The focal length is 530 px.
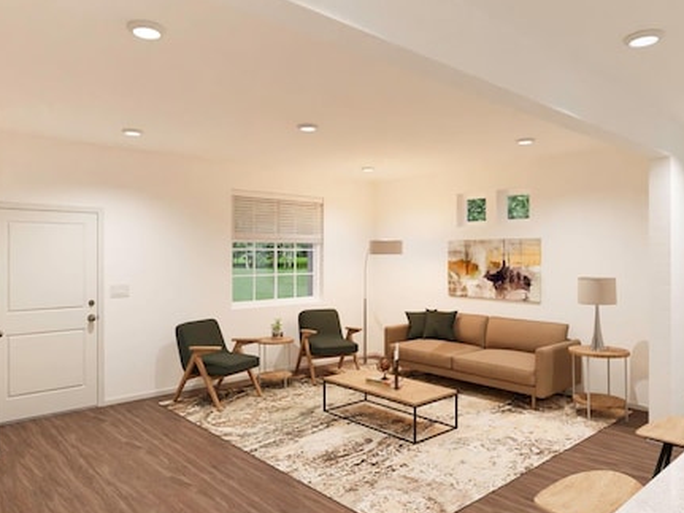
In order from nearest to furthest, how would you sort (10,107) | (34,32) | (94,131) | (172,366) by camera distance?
(34,32) < (10,107) < (94,131) < (172,366)

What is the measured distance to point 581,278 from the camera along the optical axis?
4.83m

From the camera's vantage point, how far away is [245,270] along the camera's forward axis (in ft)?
20.6

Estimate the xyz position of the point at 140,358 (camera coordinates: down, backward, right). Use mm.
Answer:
(1027, -5354, -2039)

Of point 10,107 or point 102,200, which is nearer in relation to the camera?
point 10,107

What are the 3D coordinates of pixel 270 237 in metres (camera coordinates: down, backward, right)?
(-0.23, -6.42, -0.87)

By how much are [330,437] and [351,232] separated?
11.8 feet

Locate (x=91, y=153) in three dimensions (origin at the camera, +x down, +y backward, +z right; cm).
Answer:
(-98, -501, -238)

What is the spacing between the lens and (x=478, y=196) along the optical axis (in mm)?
6366

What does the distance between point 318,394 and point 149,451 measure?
1.92 m

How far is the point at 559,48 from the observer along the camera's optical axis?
2675mm

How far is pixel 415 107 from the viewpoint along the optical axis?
12.3 feet

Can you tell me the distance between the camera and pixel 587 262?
5434 mm

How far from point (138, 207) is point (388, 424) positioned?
10.5 ft

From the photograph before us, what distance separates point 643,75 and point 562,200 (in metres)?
2.60

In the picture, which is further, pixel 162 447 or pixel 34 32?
pixel 162 447

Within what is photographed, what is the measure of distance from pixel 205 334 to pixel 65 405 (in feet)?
4.64

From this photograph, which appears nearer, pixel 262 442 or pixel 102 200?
pixel 262 442

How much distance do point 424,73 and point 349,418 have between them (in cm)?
326

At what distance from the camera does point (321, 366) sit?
6.82 meters

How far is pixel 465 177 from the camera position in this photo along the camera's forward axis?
643 cm

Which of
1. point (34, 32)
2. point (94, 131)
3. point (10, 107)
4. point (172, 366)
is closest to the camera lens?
point (34, 32)

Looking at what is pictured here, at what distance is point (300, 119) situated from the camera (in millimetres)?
4082
